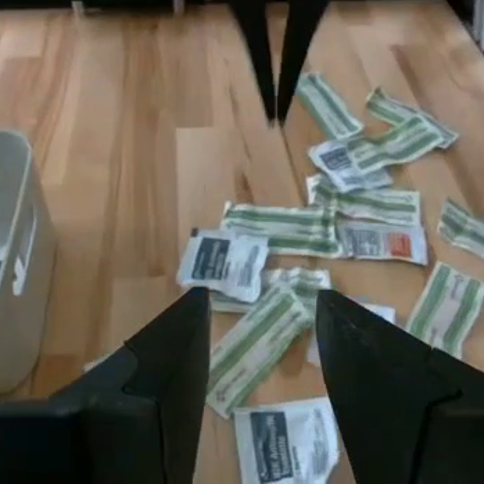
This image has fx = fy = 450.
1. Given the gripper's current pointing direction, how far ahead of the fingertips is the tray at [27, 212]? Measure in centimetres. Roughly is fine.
About 14cm along the axis.
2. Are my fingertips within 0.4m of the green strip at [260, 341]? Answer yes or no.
yes
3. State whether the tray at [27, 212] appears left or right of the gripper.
From what I can see, left.
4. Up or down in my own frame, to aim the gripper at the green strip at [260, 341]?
You'd move down.
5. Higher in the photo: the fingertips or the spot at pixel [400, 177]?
The spot at pixel [400, 177] is higher in the photo.
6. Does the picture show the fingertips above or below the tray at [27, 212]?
The fingertips appear below the tray at [27, 212] in the picture.
